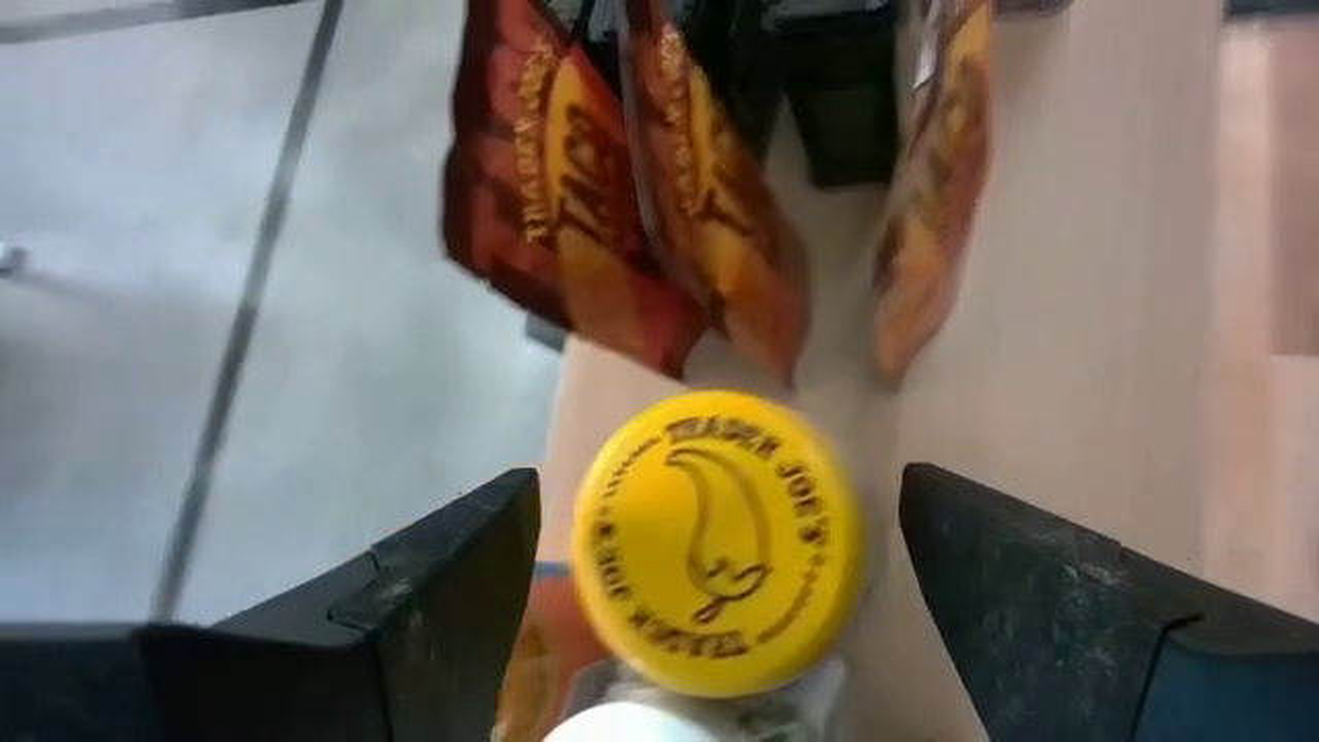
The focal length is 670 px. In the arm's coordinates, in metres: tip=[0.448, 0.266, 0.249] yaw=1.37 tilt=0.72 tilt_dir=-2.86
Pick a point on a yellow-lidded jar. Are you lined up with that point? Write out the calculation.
Yellow-lidded jar: at (718, 541)
Where the gripper would land if lowered vertically: (725, 492)
Offset right in the image ≈ -0.001 m
Offset up in the image ≈ -0.008 m
Image right, in the arm's axes = (cos(yaw), sin(yaw)) = (cos(1.37), sin(1.37)) = (0.199, 0.980)
Image up, in the arm's axes = (-sin(yaw), cos(yaw)) = (-0.980, 0.199)
Move = offset right × image right + offset up × image up = -0.001 × (0.199, 0.980) + (-0.008) × (-0.980, 0.199) = (0.008, -0.003) m
Target = tip + move = (0.448, 0.266) + (0.008, -0.003) = (0.456, 0.263) m
Length of the move = √(0.008² + (-0.003)²) = 0.009 m
Lined up (within 0.02 m)? 0.009 < 0.02, so yes
